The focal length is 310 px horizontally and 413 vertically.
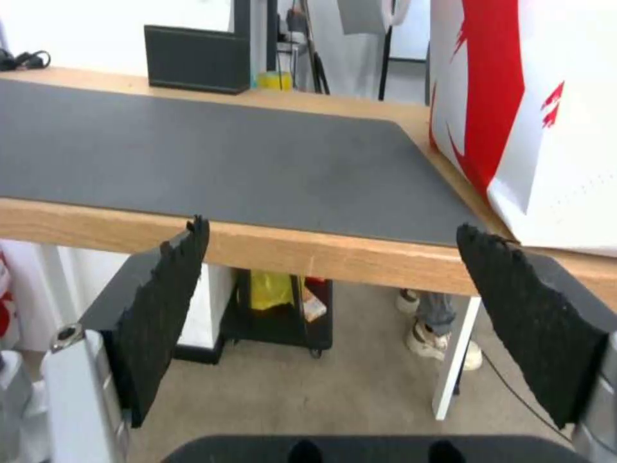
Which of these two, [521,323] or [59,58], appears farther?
[59,58]

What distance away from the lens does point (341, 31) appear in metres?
2.738

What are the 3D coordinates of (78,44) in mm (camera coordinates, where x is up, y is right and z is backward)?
(374, -624, -837)

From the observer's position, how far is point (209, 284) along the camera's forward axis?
111.3 cm

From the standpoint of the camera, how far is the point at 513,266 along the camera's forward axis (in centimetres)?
9.8

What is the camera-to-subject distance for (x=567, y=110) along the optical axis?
19.6 centimetres

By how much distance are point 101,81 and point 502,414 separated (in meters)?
1.413

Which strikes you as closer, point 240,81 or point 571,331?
point 571,331

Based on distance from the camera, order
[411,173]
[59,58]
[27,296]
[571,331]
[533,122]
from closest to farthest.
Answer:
1. [571,331]
2. [533,122]
3. [411,173]
4. [59,58]
5. [27,296]

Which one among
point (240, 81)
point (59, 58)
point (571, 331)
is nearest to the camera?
point (571, 331)

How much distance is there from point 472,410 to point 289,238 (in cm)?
115.5

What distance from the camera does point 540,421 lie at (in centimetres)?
108.9

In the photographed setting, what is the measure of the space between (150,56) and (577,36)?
0.735 m

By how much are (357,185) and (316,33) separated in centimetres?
276.0

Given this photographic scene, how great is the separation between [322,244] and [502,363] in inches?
54.28

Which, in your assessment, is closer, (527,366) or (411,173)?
(527,366)

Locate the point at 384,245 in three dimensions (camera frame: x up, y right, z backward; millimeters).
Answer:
(-8, 52, -218)

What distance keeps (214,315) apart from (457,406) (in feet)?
3.002

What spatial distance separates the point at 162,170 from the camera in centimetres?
30.6

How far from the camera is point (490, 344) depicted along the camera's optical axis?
4.426 feet

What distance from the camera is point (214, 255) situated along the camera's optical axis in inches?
9.11

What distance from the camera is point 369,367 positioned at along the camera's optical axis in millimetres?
1235

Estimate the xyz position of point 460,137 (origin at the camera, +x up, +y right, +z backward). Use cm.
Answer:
(6.7, 14.7, -30.3)
